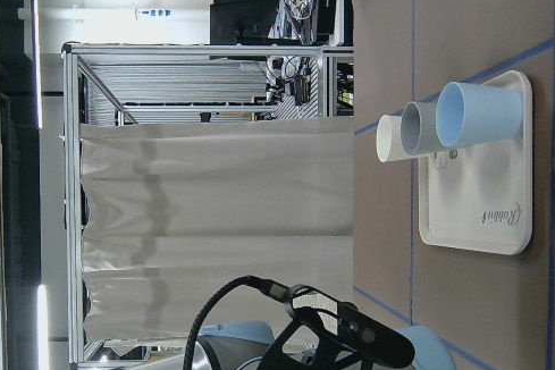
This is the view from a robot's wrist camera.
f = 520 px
will need to grip the blue cup at pixel <474, 112>, how wide is it
I need it in cm. Answer in a sentence. Answer: I'd say 6.4 centimeters.
How far into the scene is the blue cup at pixel <474, 112>, counting from the camera? I need it in cm. Tell me briefly. Answer: 58.9 centimeters, roughly.
